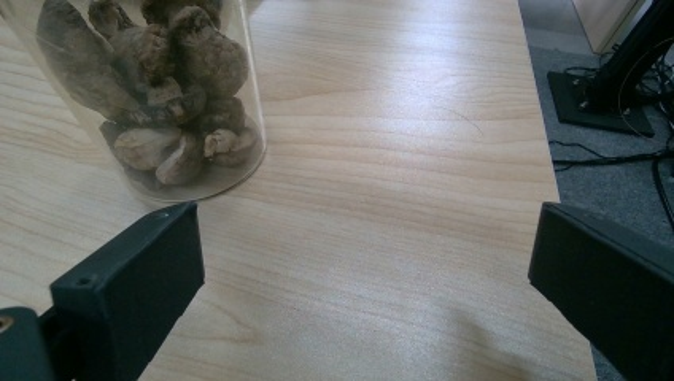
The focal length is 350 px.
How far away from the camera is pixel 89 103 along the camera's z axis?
103mm

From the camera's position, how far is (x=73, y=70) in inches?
3.74

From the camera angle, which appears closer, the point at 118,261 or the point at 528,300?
the point at 118,261

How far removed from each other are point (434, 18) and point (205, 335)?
0.776 ft

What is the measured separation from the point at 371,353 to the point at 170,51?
0.353ft

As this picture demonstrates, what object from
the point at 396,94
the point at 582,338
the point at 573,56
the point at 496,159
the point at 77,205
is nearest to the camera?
the point at 582,338

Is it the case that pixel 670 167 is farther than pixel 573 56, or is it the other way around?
pixel 573 56

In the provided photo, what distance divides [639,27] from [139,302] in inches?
57.81

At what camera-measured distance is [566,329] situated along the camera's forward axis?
10.9 cm

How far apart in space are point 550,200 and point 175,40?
5.89 inches

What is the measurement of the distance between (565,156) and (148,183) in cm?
125.7

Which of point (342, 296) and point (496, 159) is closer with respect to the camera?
point (342, 296)

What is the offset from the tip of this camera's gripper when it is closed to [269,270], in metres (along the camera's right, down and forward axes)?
(-0.032, 0.019, 0.007)

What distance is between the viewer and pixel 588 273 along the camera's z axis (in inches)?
2.96

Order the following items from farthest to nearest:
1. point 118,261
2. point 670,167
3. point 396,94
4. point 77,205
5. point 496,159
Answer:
point 670,167 → point 396,94 → point 496,159 → point 77,205 → point 118,261

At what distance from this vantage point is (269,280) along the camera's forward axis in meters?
0.117

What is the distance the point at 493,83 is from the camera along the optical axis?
0.191m

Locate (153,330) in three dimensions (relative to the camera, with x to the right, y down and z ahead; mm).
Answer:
(-36, 27, 67)

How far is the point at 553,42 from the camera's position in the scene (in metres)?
1.534

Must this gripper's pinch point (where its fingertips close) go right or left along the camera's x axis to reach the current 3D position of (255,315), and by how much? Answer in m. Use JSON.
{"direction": "left", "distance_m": 0.035}

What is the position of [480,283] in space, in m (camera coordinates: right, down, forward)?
(0.050, 0.032, 0.118)

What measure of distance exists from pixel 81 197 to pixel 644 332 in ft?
0.578

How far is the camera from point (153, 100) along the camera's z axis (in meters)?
0.107

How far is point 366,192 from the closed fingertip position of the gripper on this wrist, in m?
0.030

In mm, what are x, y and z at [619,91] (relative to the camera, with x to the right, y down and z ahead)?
(963, -340, 1162)

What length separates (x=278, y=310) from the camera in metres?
0.111

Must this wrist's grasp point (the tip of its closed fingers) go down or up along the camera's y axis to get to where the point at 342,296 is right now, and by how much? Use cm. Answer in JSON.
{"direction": "down", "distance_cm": 2.7}
